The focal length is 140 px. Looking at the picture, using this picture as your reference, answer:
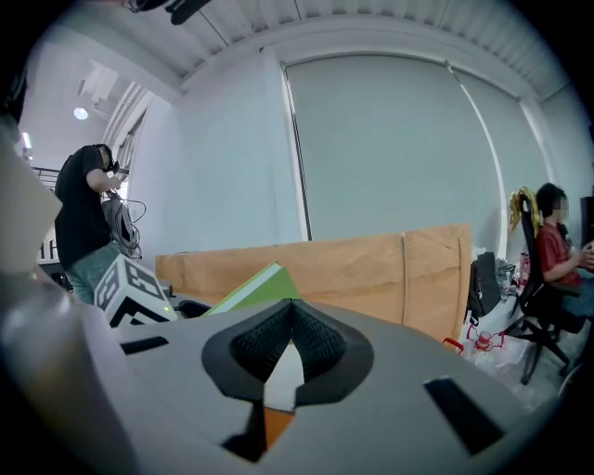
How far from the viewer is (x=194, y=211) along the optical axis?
31.91 inches

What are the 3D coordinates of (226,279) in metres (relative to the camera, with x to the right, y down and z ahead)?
(-0.358, 0.240, 0.661)

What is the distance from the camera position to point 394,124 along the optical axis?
2.071 feet

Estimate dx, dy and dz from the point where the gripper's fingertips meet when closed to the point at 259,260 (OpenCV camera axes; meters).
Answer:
(-0.160, 0.069, 0.510)

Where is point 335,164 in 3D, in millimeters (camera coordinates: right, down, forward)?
(216, -379, 717)

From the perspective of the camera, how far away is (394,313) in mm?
476

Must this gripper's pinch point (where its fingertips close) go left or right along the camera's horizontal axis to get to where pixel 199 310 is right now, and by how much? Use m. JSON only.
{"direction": "left", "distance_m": 0.160}

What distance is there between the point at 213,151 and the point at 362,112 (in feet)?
3.258

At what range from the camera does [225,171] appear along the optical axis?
747mm

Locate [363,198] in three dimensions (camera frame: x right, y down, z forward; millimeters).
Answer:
(354, -186, 692)

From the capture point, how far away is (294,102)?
0.763m

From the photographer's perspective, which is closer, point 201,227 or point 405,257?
point 405,257

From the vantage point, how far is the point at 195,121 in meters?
0.819

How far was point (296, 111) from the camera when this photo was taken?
0.759m

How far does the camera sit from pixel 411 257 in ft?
1.530

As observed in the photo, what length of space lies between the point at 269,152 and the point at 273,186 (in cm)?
19.6

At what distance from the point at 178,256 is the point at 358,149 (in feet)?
4.231

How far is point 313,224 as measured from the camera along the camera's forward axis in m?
0.741

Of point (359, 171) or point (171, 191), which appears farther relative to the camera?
point (171, 191)

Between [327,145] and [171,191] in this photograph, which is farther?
[171,191]

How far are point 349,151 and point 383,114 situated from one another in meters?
0.391

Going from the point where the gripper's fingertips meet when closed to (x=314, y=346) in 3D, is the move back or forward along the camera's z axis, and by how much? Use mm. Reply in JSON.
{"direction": "back", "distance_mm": 31}

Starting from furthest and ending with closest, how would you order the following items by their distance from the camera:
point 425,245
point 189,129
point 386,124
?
1. point 189,129
2. point 386,124
3. point 425,245

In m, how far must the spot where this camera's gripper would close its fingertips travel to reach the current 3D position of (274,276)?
0.137

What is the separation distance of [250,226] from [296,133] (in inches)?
24.66

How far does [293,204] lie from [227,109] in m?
0.898

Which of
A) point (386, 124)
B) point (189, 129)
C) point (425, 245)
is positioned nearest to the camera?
point (425, 245)
